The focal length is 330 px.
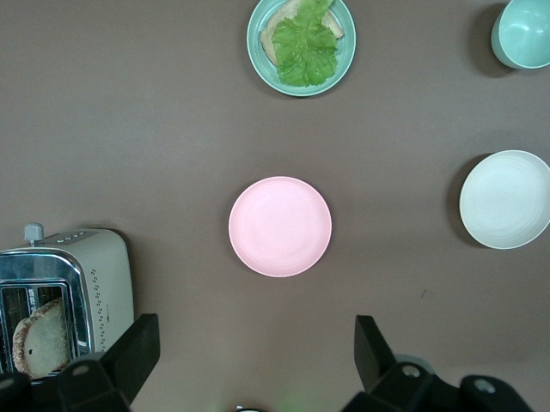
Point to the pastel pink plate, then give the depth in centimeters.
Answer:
(281, 227), 66.5 centimeters

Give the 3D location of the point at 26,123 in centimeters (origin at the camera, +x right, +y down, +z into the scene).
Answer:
(-47.6, -16.4, 62.4)

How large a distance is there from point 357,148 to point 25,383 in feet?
2.051

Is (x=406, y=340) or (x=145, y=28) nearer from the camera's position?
(x=145, y=28)

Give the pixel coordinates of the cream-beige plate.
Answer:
(506,200)

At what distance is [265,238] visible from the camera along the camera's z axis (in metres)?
0.667

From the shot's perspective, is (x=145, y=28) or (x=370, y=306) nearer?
(x=145, y=28)

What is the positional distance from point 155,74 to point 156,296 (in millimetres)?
438

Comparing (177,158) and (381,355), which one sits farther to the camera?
(177,158)

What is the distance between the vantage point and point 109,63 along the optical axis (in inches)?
24.22

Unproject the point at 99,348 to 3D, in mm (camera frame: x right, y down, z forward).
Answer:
(-288, 225, 533)

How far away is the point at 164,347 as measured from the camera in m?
0.697

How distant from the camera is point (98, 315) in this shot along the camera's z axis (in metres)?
0.534

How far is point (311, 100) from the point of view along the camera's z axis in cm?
63.7

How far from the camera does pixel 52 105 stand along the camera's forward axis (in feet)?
2.040

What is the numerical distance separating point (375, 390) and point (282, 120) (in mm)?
592

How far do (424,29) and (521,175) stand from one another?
1.134ft

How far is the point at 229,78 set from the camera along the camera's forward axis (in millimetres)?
627

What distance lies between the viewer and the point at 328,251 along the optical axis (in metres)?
0.681
